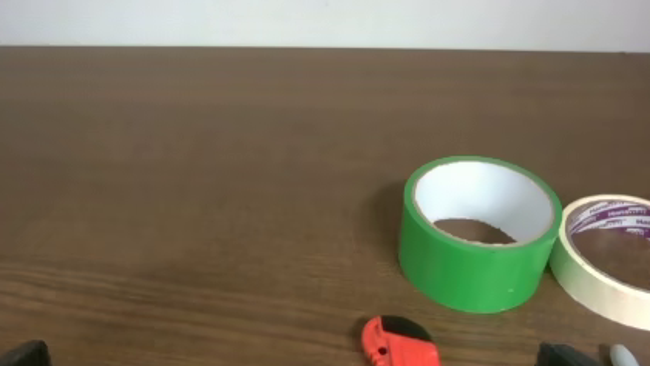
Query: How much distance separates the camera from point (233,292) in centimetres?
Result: The depth is 31 centimetres.
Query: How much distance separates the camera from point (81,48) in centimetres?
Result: The depth is 64 centimetres.
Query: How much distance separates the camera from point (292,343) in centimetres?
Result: The depth is 28 centimetres.
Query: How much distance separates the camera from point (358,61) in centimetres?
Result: The depth is 58 centimetres.
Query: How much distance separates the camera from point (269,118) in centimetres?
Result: The depth is 48 centimetres.
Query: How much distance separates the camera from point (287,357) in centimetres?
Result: The depth is 27 centimetres.
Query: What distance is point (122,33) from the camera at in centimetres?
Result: The depth is 63 centimetres.
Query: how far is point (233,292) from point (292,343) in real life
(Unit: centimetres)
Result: Around 5 centimetres, point to point.
